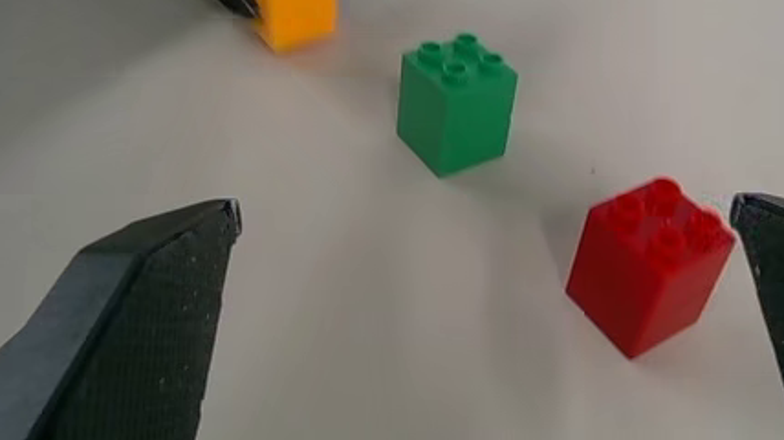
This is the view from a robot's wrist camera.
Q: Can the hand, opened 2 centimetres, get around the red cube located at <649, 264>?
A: No
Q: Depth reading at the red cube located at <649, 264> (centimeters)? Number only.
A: 19
